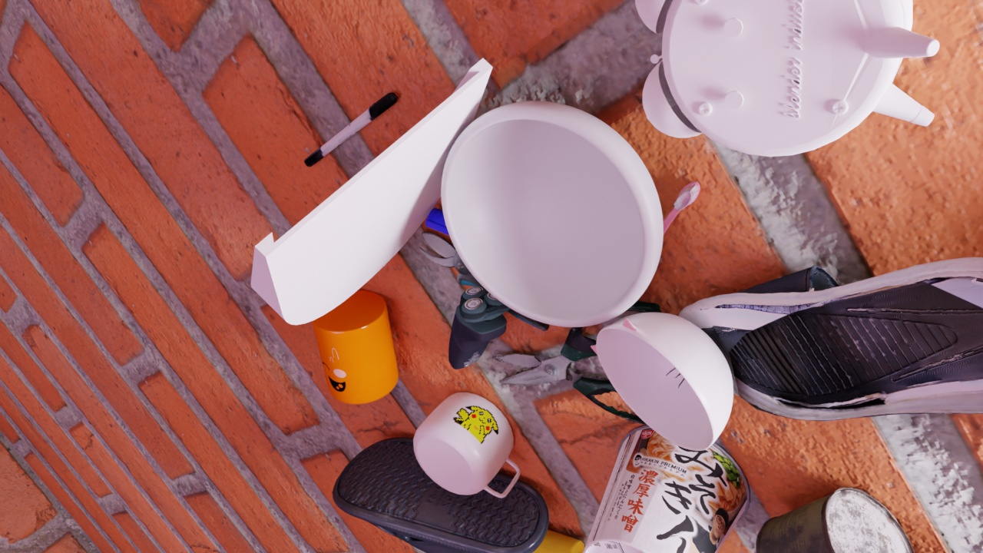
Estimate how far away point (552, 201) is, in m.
0.500
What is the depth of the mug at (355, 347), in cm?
76.8
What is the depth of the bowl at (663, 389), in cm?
53.3
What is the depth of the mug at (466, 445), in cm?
74.5
